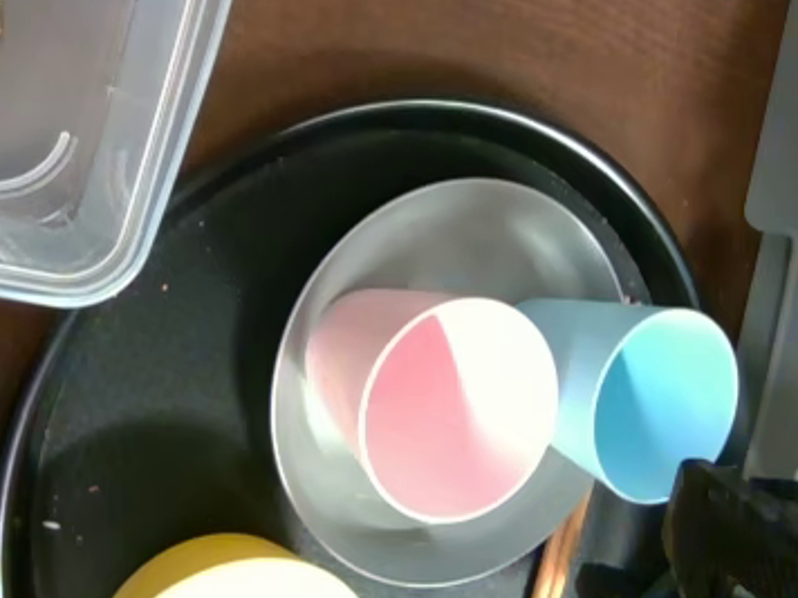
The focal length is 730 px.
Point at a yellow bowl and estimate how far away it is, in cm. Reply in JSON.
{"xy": [225, 592], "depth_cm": 26.4}
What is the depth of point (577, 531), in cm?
38.5
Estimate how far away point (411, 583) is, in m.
0.326
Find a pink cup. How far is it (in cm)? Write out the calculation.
Location: (460, 431)
Endpoints: (351, 443), (538, 329)
Span in pixels = sqrt((538 - 351)**2 + (443 - 329)**2) = 219 px
Physical span ~ 7.7 cm
Depth = focal length * physical span / span in pixels = 730 * 7.7 / 219 = 25.7 cm
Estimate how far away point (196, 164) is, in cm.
29.4
